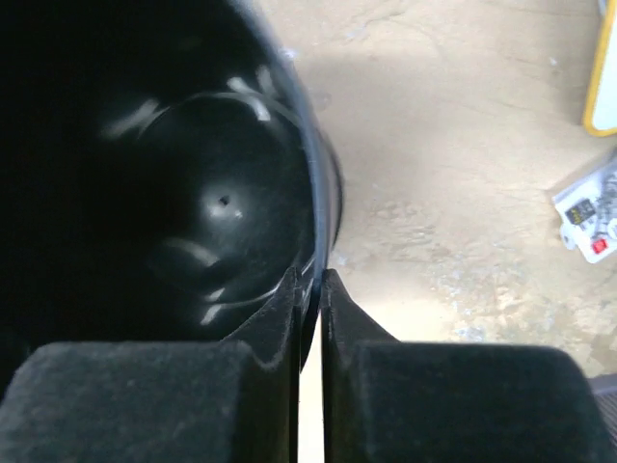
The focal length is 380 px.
<question>what depth is point (217, 196) at
Give it in centimeters.</question>
<answer>Roughly 26.4 centimetres.</answer>
<question>Does point (355, 144) sit beyond the 90 centimetres mark from the camera?</question>
<answer>No.</answer>
<question>How far apart are point (558, 245) and point (539, 100) in real space, point to point? Give it in centimeters.</question>
<answer>Estimated: 14.5 centimetres.</answer>
<question>From the camera, how far is point (559, 101)? Give it in centimeters.</question>
<answer>Around 36.6 centimetres.</answer>
<question>How far from the camera would you say point (305, 76) is? Give it in centimeters.</question>
<answer>About 38.0 centimetres from the camera.</answer>
<question>I want to know how far point (558, 245) is from the camera. Give it in centimeters.</question>
<answer>I'd estimate 37.7 centimetres.</answer>
<question>Find the depth of point (539, 100). Give it in centimeters.</question>
<answer>Looks like 36.7 centimetres.</answer>
